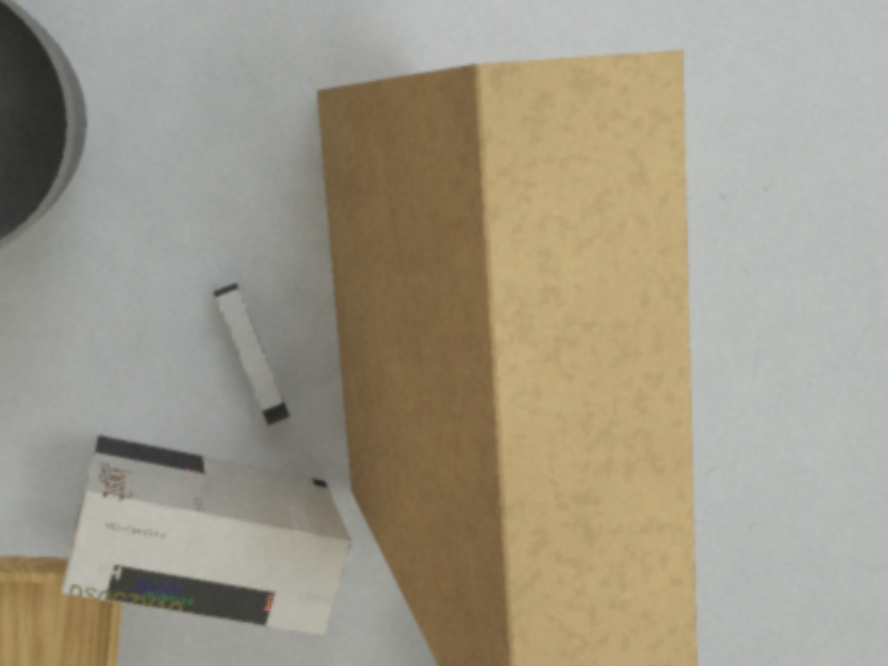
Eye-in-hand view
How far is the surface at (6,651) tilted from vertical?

90 degrees

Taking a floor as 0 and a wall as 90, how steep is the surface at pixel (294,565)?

0 degrees

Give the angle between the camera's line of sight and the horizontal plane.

72 degrees

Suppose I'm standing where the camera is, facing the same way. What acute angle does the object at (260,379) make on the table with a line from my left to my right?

71 degrees

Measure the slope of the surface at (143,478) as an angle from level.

90 degrees

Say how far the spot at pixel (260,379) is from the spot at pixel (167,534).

7.7cm

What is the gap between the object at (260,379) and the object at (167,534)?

2.3cm

